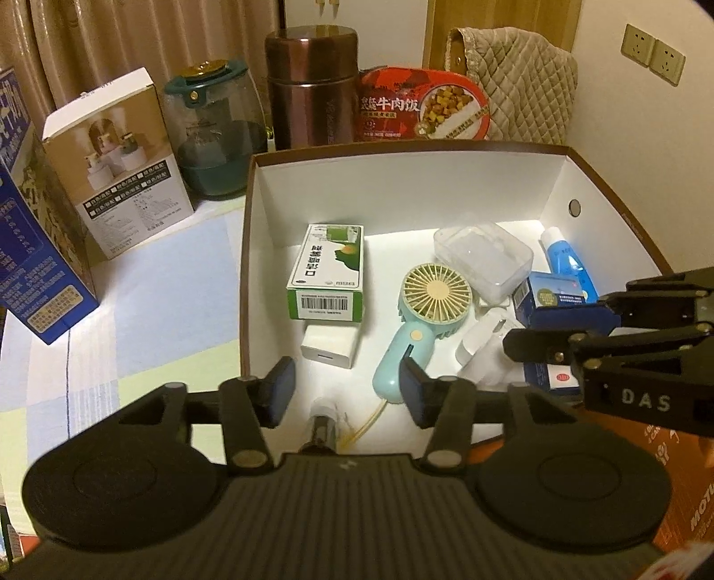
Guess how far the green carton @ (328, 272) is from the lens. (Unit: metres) ~0.26 m
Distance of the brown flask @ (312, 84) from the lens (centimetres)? ~32 cm
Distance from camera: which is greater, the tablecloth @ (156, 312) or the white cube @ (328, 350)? the tablecloth
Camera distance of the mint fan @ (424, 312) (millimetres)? ~265 mm
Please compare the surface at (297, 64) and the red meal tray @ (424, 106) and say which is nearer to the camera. the surface at (297, 64)
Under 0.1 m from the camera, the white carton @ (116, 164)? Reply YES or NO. NO
